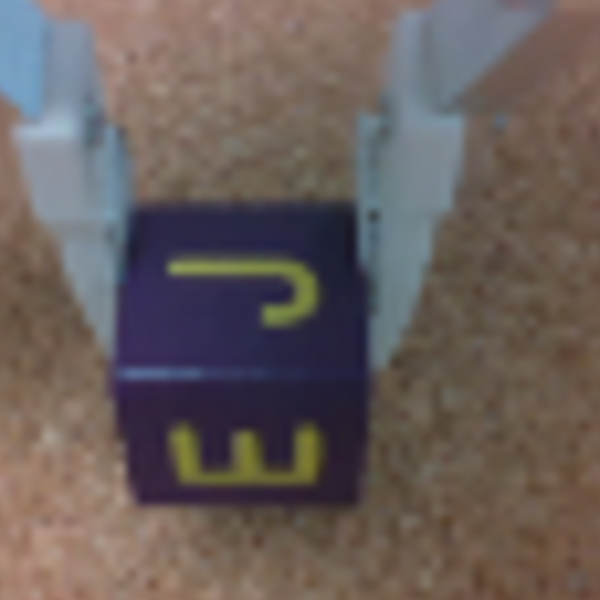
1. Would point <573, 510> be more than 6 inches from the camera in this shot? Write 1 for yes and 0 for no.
1
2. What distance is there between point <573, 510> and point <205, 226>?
3.8 inches
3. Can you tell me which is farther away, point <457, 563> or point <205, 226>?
point <457, 563>
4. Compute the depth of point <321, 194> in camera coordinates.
10.3 inches
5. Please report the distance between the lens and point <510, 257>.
9.9 inches
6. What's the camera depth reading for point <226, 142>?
10.7 inches
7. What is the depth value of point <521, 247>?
9.9 inches
